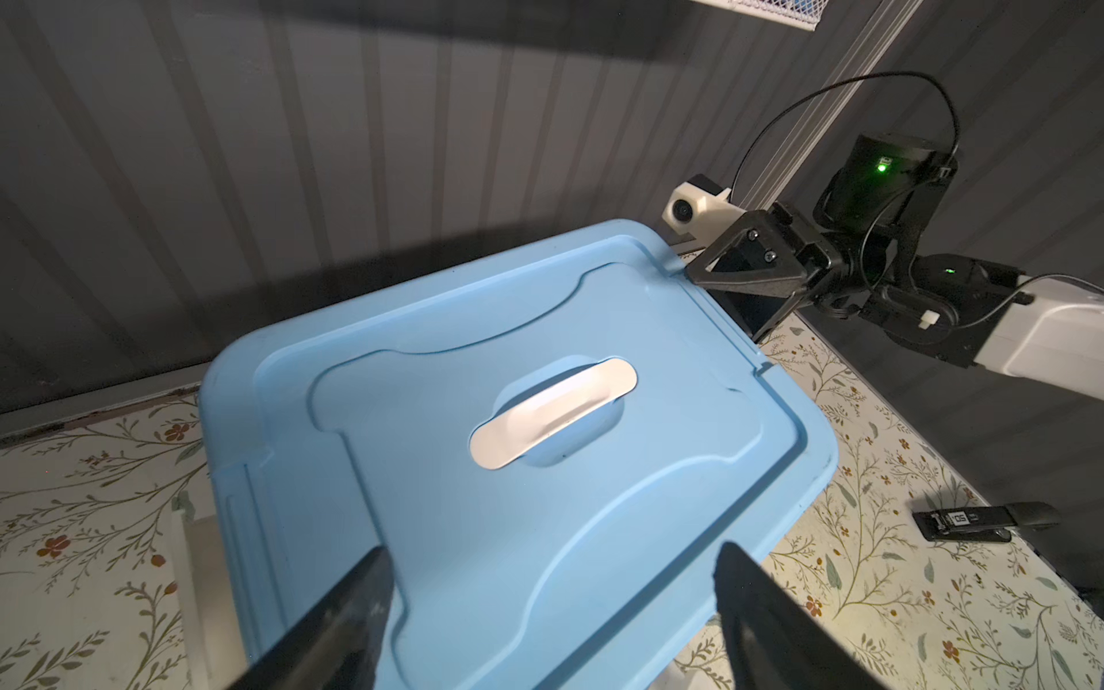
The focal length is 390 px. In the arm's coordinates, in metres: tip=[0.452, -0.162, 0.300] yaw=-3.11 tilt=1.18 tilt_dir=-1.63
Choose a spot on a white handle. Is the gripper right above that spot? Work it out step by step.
White handle: pixel (552, 412)
Where the gripper would land: (494, 627)
Error right in the image ≈ 0.025 m
Error up in the image ≈ 0.101 m
Image right, in the arm's axes = (cos(yaw), sin(yaw)) = (cos(-3.11), sin(-3.11)) = (-1.000, -0.032)
Image up, in the arm's axes = (-sin(yaw), cos(yaw)) = (0.032, -1.000)
Move = error right · image right + error up · image up = 0.025 · (-1.000, -0.032) + 0.101 · (0.032, -1.000) = (-0.022, -0.102) m
Target = tip + move = (0.452, -0.162) + (-0.022, -0.102) = (0.430, -0.264) m
Length of the move = √((-0.022)² + (-0.102)²) = 0.104 m
Lined up (within 0.02 m)? 0.104 ≥ 0.02, so no
